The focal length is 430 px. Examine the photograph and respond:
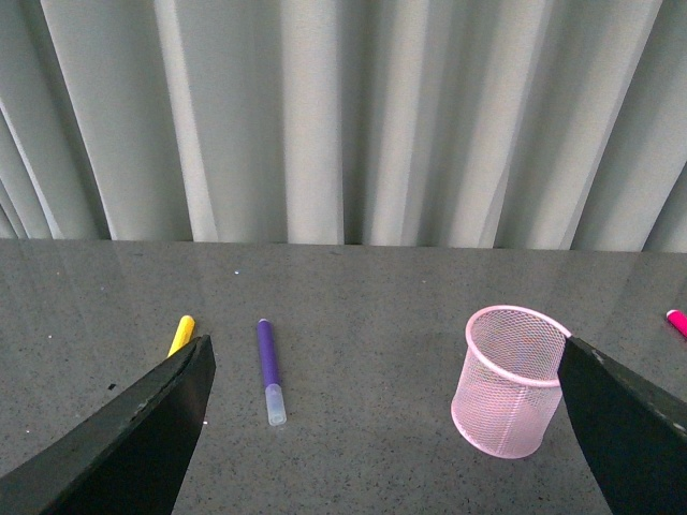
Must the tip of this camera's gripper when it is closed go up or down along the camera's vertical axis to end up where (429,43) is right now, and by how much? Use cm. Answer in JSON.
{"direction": "up", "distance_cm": 28.8}

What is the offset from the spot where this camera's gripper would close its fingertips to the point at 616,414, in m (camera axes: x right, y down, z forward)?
(0.043, 0.008, -0.020)

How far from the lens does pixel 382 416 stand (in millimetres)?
390

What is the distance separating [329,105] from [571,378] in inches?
19.81

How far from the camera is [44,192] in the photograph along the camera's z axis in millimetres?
587

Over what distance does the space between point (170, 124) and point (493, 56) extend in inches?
17.24

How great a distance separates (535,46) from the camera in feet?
1.630

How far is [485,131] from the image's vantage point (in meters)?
0.578

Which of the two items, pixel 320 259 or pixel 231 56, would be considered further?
pixel 320 259

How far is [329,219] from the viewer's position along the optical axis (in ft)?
2.093

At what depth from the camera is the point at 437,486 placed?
33.4 centimetres

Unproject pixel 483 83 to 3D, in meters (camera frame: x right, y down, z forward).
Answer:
(0.183, -0.236, 0.556)

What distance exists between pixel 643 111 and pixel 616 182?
0.349 ft

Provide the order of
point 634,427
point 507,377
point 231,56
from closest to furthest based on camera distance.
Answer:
point 634,427 < point 507,377 < point 231,56

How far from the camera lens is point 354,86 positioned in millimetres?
571

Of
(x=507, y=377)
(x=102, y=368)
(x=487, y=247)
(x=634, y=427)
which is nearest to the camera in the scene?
(x=634, y=427)

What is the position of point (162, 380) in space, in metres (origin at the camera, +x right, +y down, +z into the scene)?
(-0.034, 0.022, 0.081)

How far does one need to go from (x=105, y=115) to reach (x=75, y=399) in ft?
1.156

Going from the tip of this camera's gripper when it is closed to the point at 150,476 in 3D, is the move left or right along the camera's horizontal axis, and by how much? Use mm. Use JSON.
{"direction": "left", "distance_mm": 43}

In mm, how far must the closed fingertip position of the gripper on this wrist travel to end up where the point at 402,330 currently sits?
398

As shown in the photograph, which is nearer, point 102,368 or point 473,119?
point 102,368

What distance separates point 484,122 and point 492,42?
0.097 meters

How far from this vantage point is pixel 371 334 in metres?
0.486

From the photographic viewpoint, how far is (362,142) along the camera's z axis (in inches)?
24.31

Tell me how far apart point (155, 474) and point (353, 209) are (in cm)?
61.0

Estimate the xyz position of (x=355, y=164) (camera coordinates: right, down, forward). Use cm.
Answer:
(1.8, -14.7, 63.5)

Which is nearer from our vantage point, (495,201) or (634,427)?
(634,427)
